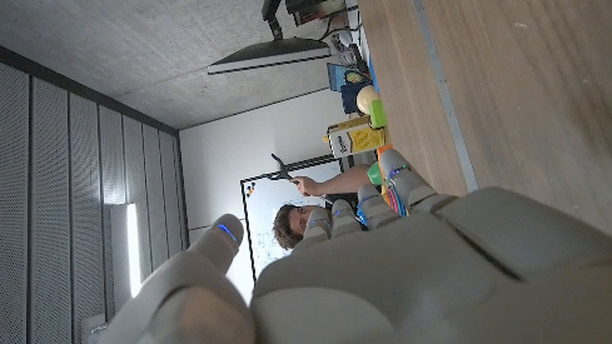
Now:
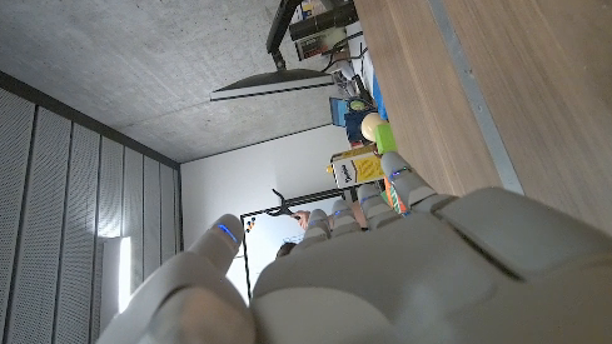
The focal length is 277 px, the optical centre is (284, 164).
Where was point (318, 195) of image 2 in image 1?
[316, 160]
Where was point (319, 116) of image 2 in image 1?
[317, 81]
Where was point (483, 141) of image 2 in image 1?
[453, 142]
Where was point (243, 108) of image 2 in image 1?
[239, 74]
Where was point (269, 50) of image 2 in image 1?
[265, 17]
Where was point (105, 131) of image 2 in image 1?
[102, 100]
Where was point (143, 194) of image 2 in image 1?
[144, 162]
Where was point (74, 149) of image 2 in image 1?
[73, 119]
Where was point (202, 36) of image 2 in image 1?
[195, 1]
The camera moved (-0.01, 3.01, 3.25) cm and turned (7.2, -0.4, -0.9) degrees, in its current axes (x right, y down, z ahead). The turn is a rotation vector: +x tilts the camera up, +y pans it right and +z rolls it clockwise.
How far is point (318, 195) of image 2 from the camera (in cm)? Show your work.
Match in image 1: (316, 160)
Lens distortion: small
Without the rotation = (316, 160) rotated by (-7.2, 0.4, 0.9) degrees = (318, 195)
Disparity in x = 318 - 318 = 0 px, too small to triangulate
Depth by eye ≈ 215.2 cm
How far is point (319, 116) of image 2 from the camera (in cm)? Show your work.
Match in image 1: (317, 81)
Lens distortion: small, but non-square pixels can throw off triangulation
Depth by eye ≈ 231.1 cm
